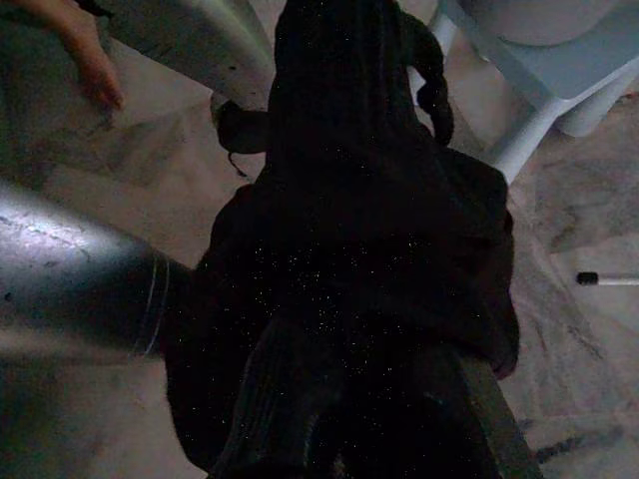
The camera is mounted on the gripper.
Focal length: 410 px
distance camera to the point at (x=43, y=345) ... 210 mm.
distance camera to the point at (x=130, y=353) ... 255 mm.
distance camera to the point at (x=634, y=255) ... 793 mm.
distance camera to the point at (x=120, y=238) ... 248 mm.
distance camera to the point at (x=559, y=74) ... 580 mm.
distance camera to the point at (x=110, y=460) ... 704 mm.
